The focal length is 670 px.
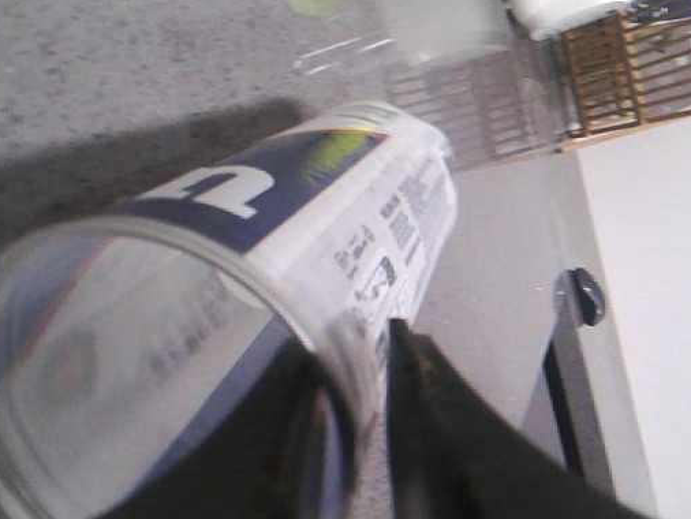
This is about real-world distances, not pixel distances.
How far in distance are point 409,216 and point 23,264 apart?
0.088 meters

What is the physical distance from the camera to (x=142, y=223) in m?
0.114

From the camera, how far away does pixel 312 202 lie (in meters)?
0.138

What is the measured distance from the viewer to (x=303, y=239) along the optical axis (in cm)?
12.6

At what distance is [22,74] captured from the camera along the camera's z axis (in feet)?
0.568

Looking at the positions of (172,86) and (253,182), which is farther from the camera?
(172,86)

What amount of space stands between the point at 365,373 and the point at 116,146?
117 millimetres

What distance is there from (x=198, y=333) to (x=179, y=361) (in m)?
0.010

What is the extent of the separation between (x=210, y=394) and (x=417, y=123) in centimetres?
10.9

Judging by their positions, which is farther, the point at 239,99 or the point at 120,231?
the point at 239,99

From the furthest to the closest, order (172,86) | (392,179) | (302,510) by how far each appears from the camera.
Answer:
(172,86) → (392,179) → (302,510)

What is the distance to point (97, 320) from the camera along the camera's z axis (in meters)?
0.164

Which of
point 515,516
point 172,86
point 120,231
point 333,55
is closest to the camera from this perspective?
point 515,516

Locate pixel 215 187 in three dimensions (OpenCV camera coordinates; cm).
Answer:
(-2.5, -1.4, 13.0)

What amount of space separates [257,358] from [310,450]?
3.74 inches

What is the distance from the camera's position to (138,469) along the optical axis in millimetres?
157

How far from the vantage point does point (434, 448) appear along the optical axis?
8.8 cm

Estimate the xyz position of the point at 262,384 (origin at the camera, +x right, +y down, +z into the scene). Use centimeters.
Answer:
(-1.3, 1.9, 10.5)

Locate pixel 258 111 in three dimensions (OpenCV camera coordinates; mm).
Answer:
(-36, -61, 274)

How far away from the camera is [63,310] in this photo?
0.156 meters

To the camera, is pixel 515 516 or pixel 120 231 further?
pixel 120 231

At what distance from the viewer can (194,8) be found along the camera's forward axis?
0.245 meters

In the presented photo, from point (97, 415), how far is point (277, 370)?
0.070 m
